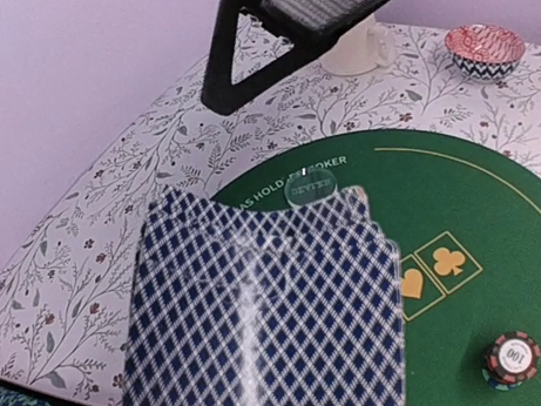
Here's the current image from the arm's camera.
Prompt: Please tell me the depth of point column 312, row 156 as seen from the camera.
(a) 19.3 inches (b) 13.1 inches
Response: (a)

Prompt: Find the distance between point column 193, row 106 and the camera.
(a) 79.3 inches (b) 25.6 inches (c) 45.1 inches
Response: (b)

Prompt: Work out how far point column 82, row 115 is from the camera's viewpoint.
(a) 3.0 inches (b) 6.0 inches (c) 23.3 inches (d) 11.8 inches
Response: (c)

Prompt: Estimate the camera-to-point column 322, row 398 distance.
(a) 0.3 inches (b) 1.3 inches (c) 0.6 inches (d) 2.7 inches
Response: (d)

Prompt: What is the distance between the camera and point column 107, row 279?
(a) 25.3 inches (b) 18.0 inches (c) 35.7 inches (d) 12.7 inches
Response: (b)

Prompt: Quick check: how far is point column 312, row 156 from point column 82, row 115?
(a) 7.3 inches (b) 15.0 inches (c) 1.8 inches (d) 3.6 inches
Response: (b)

